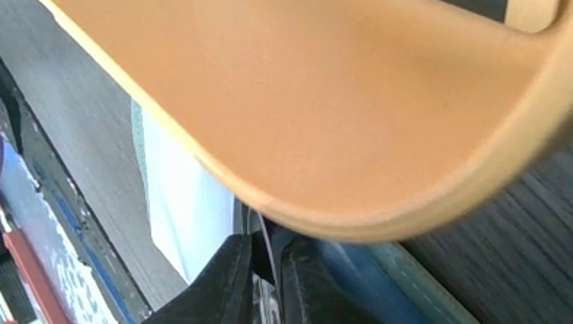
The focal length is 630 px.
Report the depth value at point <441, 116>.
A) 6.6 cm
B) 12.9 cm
A)
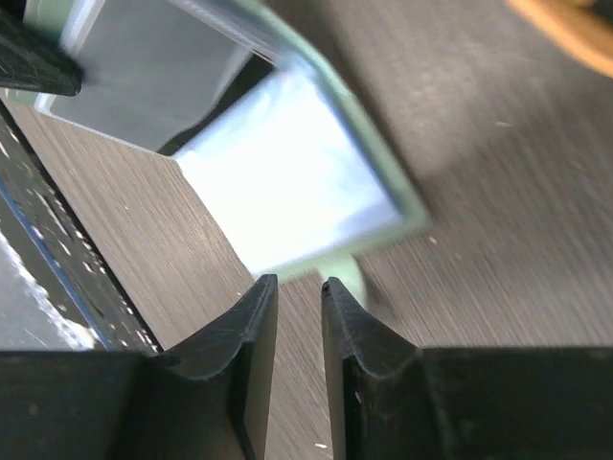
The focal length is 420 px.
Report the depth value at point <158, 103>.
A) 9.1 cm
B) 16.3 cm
B)
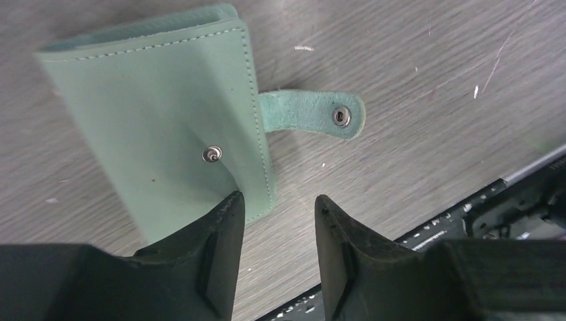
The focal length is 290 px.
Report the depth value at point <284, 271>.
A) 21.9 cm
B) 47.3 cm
A)
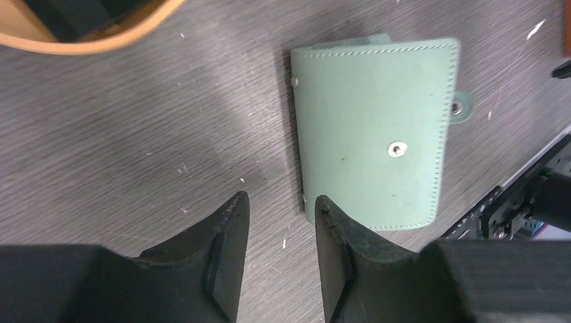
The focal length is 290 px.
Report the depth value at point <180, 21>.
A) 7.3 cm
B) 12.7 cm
B)
